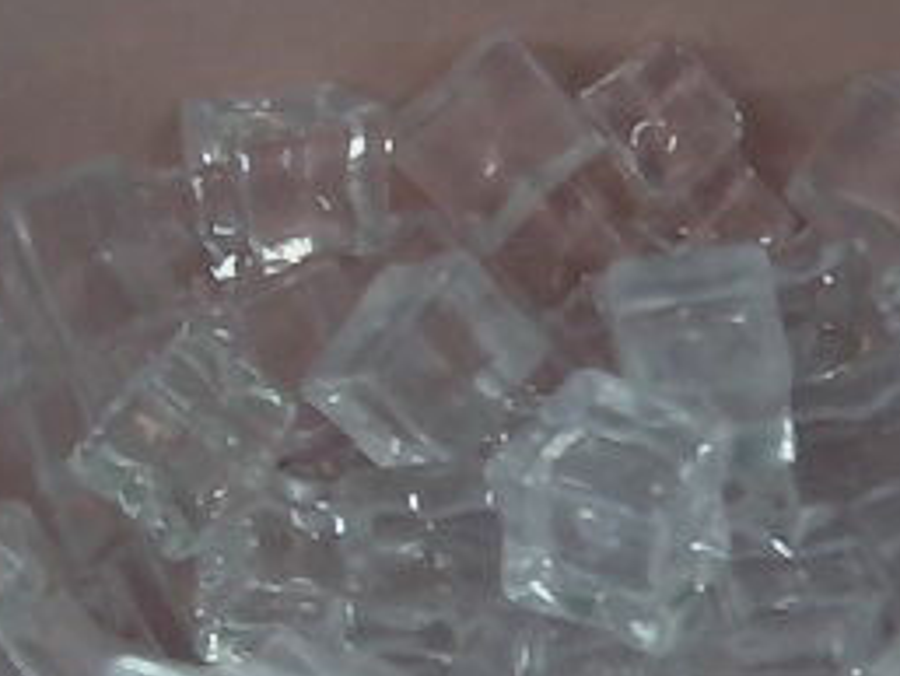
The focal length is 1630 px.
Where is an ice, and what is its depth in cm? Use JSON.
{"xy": [614, 481], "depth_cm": 19.1}
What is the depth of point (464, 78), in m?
0.240
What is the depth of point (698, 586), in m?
0.190
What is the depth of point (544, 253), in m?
0.236
